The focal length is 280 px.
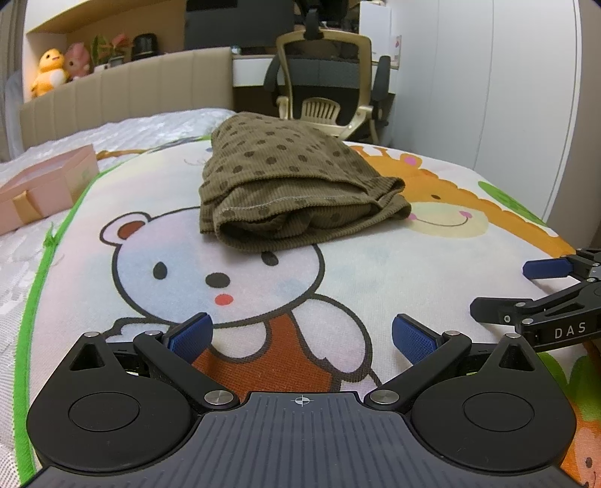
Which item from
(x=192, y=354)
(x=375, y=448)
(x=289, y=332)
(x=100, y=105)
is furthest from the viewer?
(x=100, y=105)

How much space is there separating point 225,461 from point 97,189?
0.431 m

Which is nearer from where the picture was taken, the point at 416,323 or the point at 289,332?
the point at 416,323

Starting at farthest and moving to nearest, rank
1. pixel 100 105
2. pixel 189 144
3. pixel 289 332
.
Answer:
pixel 100 105 > pixel 189 144 > pixel 289 332

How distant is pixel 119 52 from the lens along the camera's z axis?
3.516ft

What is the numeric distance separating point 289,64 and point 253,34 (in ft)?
1.470

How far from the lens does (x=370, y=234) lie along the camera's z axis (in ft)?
0.869

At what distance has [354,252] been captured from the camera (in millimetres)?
240

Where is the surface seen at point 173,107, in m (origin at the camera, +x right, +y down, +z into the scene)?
(-0.627, -0.681, 1.149)

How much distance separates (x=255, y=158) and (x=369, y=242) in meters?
0.130

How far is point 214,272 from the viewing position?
20.6 cm

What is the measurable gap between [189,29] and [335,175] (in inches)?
67.90

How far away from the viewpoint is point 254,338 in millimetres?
162

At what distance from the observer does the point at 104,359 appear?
0.211 ft

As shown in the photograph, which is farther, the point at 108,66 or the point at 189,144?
the point at 108,66

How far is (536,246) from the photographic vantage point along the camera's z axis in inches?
10.35

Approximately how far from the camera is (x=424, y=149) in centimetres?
119.9

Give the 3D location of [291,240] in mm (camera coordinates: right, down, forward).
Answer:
(-9, -6, 241)

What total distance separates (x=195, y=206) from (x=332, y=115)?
1046 millimetres

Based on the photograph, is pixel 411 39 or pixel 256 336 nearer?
pixel 256 336

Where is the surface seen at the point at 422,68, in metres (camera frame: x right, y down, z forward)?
(0.582, -0.862, 1.065)

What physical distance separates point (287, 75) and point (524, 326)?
1.377 metres

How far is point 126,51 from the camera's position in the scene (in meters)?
1.159
